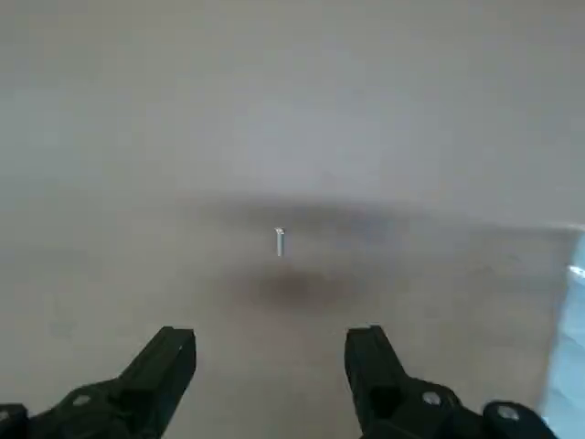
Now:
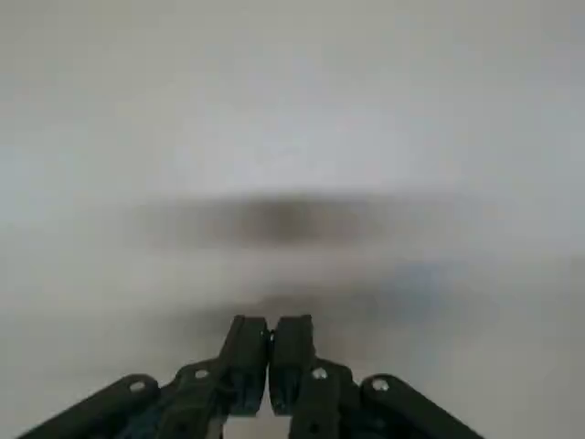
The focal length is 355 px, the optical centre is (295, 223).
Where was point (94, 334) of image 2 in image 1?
[185, 227]
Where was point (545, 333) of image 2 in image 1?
[437, 262]
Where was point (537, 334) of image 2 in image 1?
[433, 262]
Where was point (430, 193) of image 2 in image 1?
[383, 173]
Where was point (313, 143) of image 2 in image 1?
[322, 136]
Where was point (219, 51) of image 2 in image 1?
[278, 79]
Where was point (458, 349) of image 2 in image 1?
[387, 264]
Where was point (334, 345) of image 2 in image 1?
[318, 251]
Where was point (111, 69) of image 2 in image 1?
[217, 80]
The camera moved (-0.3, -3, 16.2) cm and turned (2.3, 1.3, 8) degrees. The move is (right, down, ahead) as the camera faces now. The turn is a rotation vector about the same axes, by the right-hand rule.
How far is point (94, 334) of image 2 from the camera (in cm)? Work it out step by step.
In image 1: (185, 227)
Lens distortion: small
Corrected for the turn = (185, 227) rotated by (-2.3, -1.3, -8) degrees = (179, 257)
Disparity in x = 179 − 94 = 85 px
Pixels from centre = 179 − 295 = -116 px
Depth = (focal length × move right − pixels from centre × move ahead) ÷ disparity = (355 × (-0.3) − (-116) × 16.2) ÷ 85 = (-106.5 − (-1879.2)) ÷ 85 = 1772.7 ÷ 85 = 20.9 cm
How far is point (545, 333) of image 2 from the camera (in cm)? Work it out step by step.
In image 1: (437, 262)
Lens distortion: small
Corrected for the turn = (437, 262) rotated by (-2.3, -1.3, -8) degrees = (433, 256)
Disparity in x = 433 − 545 = -112 px
Pixels from centre = 433 − 295 = 138 px
Depth = (focal length × move right − pixels from centre × move ahead) ÷ disparity = (355 × (-0.3) − 138 × 16.2) ÷ (-112) = (-106.5 − 2235.6) ÷ (-112) = -2342.1 ÷ (-112) = 20.9 cm
